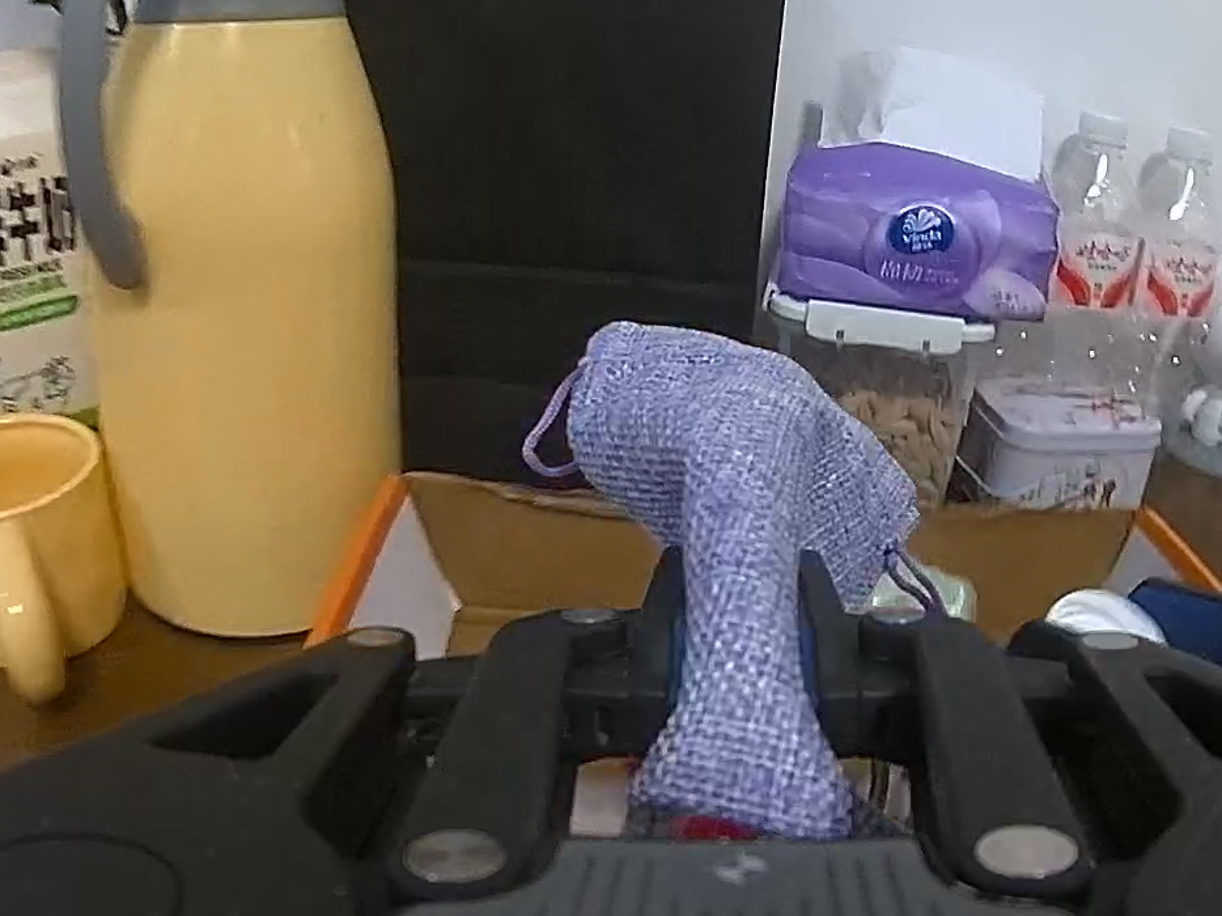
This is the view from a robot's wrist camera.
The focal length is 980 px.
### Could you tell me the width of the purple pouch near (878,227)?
approx. 8.1 centimeters

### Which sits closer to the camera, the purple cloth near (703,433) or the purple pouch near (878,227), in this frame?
the purple cloth

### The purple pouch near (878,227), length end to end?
approx. 13.7 centimeters

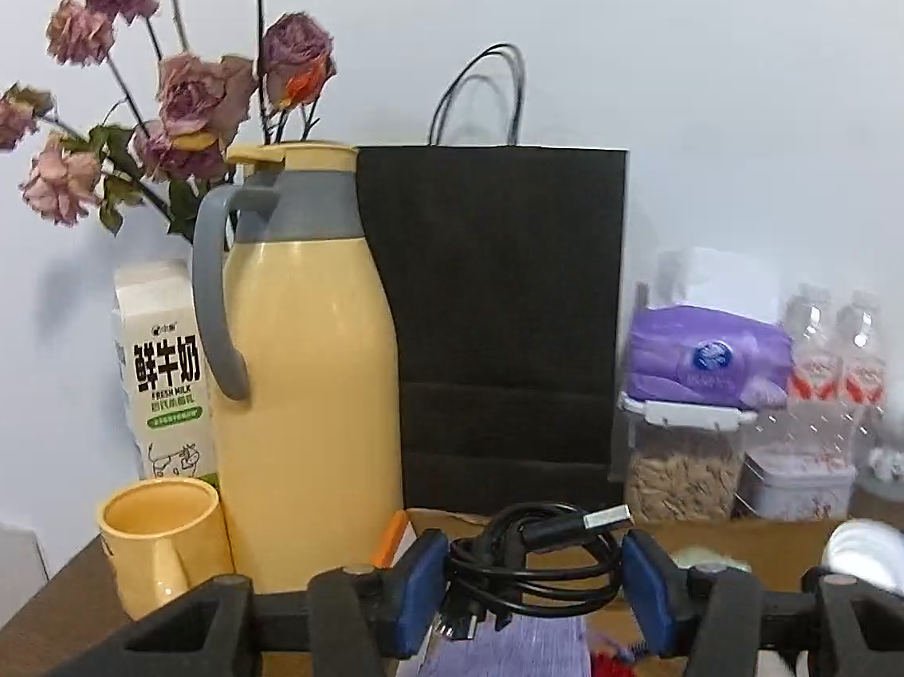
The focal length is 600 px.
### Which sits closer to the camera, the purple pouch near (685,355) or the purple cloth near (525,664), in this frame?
the purple cloth

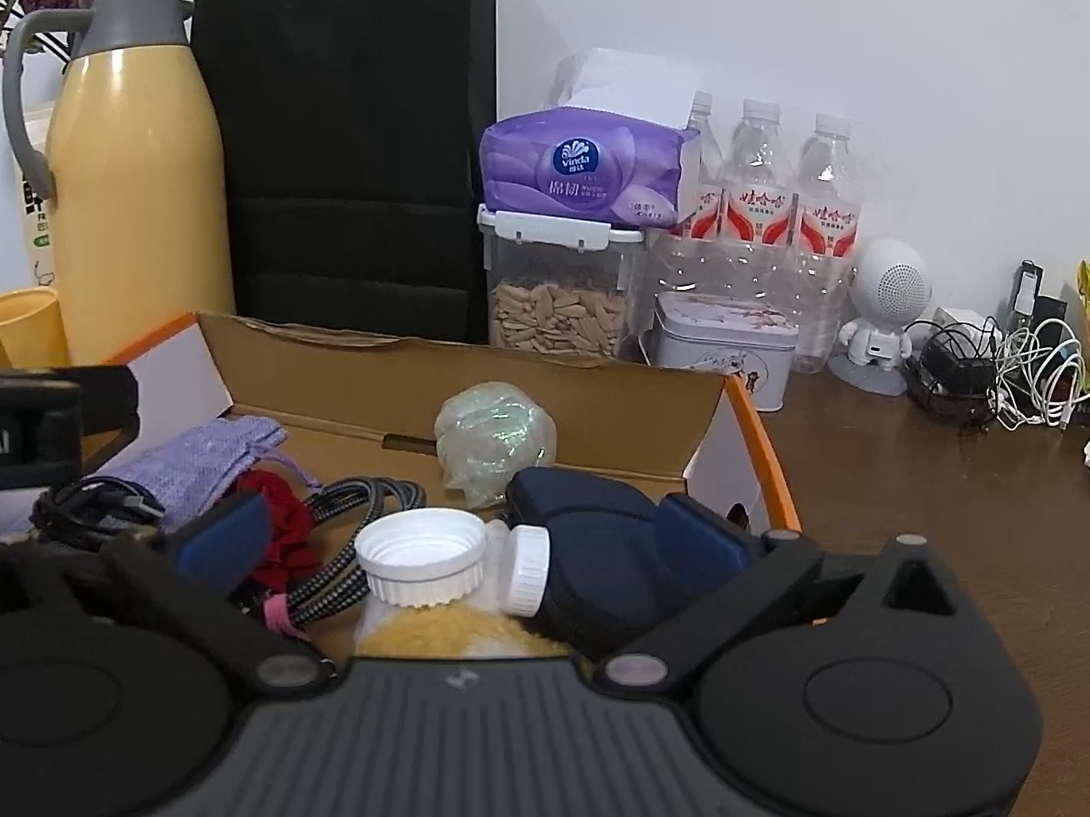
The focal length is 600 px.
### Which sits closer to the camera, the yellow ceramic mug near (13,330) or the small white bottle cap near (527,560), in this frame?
the small white bottle cap

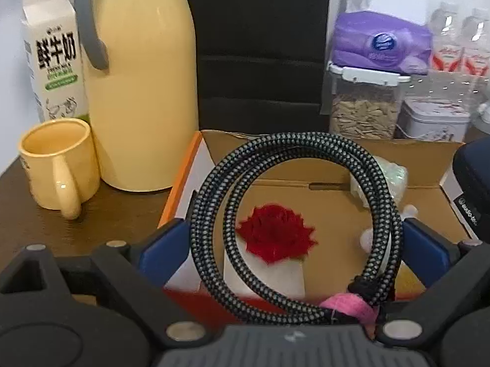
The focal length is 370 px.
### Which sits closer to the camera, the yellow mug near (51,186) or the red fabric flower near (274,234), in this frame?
the red fabric flower

